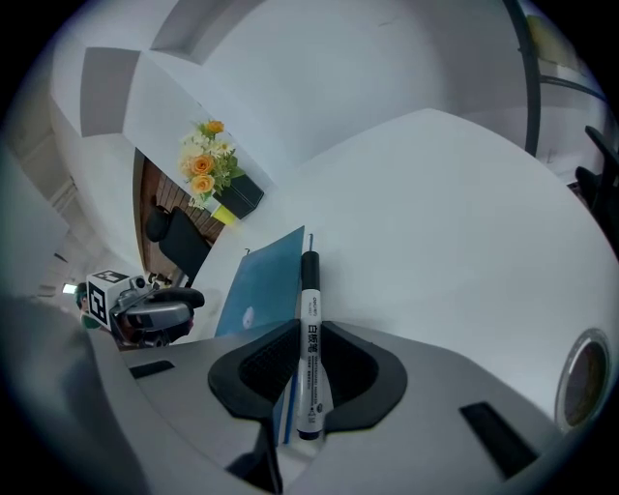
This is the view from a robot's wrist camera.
Can the camera see the white marker right now? Answer: Yes.
notebook visible? Answer: Yes.
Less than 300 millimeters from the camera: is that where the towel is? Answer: I don't see the towel anywhere in the frame.
